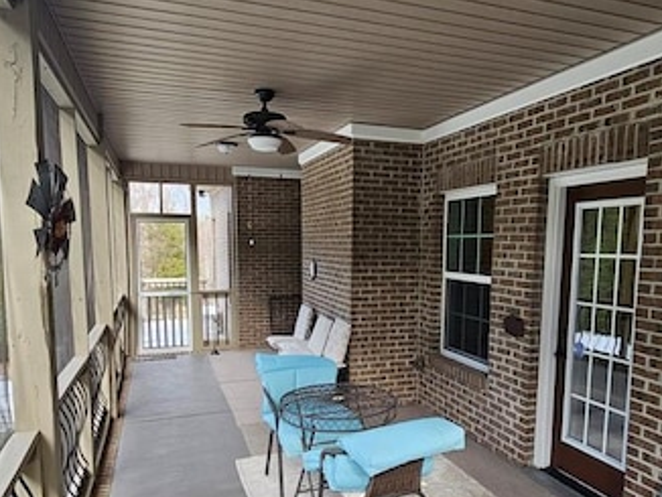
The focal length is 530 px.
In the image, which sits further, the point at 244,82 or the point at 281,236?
the point at 281,236

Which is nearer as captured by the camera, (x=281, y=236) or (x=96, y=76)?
(x=96, y=76)

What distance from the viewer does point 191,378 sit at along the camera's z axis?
633 centimetres

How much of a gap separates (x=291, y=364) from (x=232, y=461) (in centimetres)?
85

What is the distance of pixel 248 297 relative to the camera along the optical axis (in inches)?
327

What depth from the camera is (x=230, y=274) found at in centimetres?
826

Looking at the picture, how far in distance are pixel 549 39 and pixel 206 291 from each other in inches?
258

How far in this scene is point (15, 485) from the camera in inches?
72.5

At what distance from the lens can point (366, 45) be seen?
304cm

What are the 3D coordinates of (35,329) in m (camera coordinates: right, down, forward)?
(-1.13, 0.33, 2.06)

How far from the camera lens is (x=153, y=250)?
8.46 metres

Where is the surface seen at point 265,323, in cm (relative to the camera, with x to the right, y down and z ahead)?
(-103, 124, 840)

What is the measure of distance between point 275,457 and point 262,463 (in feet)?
0.48

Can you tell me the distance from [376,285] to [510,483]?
231cm

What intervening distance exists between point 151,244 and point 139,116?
3.83 meters

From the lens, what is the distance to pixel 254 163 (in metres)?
7.83

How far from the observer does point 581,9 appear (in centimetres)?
251

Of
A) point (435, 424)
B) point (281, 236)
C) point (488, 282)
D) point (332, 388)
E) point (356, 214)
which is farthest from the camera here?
point (281, 236)

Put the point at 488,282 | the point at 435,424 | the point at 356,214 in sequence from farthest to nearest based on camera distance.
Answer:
the point at 356,214 → the point at 488,282 → the point at 435,424

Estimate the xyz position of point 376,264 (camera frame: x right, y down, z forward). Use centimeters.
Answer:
(46, 19, 518)

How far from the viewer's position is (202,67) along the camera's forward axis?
3.47 meters

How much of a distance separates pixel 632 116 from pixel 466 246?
193 centimetres

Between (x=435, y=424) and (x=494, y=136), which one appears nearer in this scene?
(x=435, y=424)
